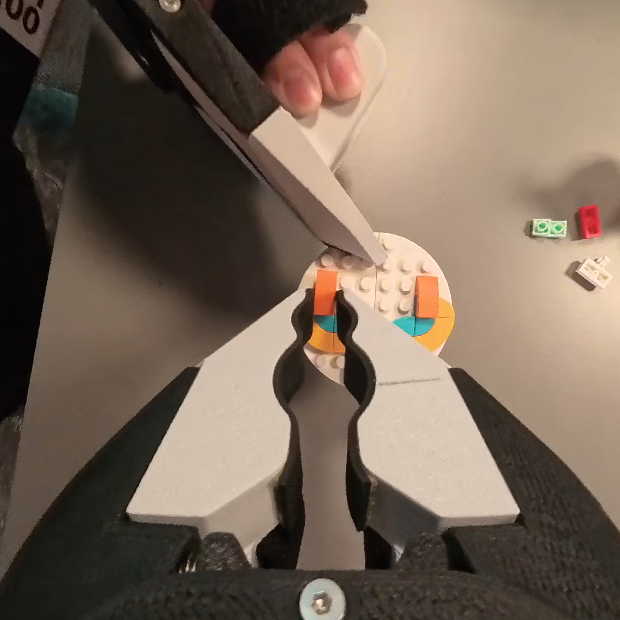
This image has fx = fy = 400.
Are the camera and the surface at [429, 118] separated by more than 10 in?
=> Nope.
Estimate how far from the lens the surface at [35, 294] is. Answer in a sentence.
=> It's roughly 11.0 in from the lens.
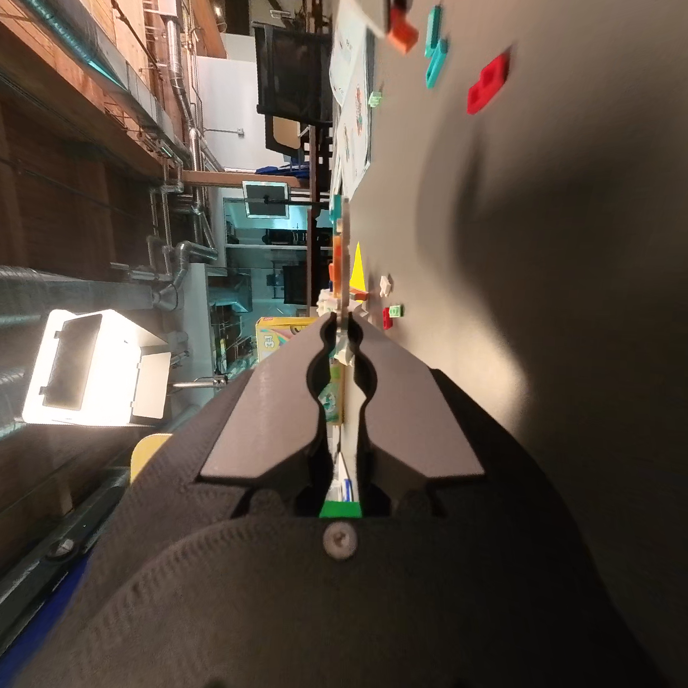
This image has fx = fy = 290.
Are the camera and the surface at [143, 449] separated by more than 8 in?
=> Yep.
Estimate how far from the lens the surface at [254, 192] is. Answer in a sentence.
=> It's roughly 79.8 in from the lens.
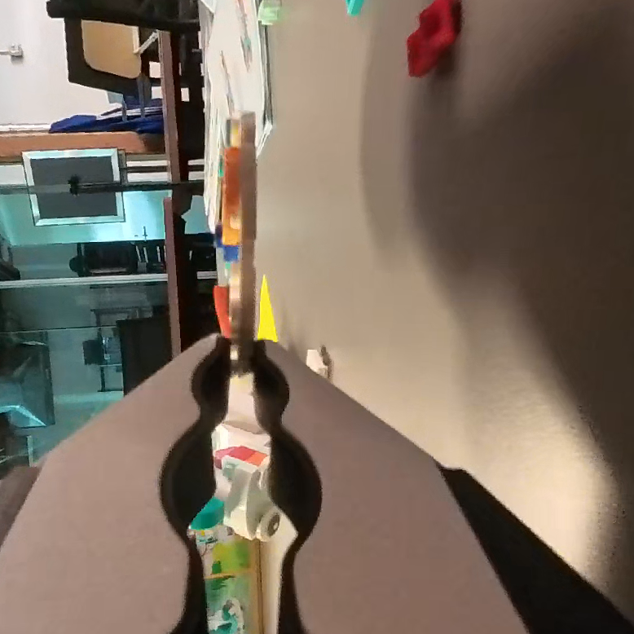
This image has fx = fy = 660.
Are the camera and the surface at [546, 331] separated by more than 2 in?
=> Yep.
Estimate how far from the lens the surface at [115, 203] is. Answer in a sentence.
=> It's roughly 88.7 in from the lens.
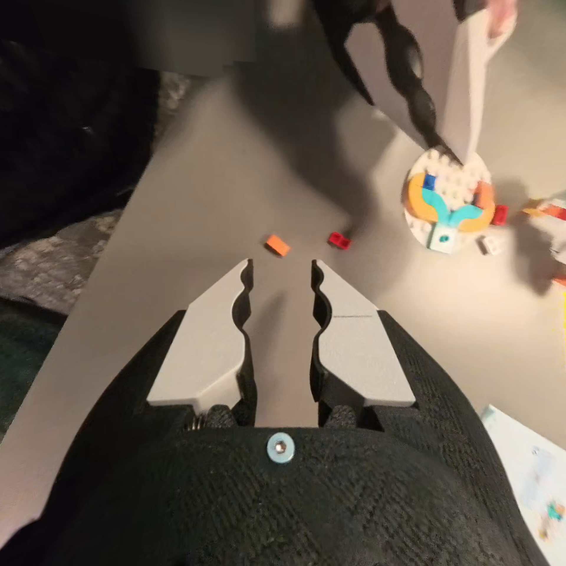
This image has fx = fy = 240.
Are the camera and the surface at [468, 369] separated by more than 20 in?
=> Nope.
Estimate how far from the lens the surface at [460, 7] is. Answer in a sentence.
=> It's roughly 3.8 in from the lens.
